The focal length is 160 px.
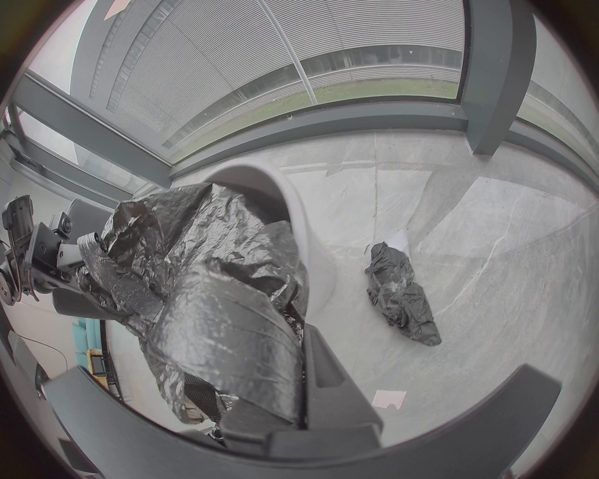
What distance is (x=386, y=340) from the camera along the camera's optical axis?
0.845 ft

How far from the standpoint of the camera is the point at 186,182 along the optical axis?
72.7 centimetres

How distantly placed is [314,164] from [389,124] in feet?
0.780

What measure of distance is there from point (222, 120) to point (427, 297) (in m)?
0.822

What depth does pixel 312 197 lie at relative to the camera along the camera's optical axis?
0.398 meters

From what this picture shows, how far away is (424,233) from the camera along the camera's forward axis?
0.274m

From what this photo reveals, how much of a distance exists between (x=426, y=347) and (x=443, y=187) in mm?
331

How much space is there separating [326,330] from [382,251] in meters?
0.197

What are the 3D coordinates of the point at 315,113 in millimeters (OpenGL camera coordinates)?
(47, 386, -409)

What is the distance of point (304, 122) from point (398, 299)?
0.507m

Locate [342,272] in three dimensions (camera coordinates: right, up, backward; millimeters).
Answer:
(89, -63, -324)

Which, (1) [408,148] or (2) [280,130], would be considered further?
(2) [280,130]

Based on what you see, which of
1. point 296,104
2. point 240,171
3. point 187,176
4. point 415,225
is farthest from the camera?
point 187,176

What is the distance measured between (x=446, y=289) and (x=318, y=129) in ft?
1.669

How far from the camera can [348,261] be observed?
1.064ft

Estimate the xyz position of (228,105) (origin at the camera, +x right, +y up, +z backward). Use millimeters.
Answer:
(-247, 471, -428)

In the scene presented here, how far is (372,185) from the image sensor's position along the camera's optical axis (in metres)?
0.341

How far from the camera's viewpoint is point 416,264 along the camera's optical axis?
0.881ft

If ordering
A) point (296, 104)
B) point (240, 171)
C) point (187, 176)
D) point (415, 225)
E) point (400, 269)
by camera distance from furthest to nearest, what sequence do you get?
point (187, 176) > point (296, 104) > point (415, 225) > point (400, 269) > point (240, 171)

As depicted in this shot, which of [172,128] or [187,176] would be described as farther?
[187,176]

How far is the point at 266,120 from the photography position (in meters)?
0.488

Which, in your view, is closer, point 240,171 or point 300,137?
point 240,171

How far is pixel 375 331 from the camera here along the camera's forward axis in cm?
27.0
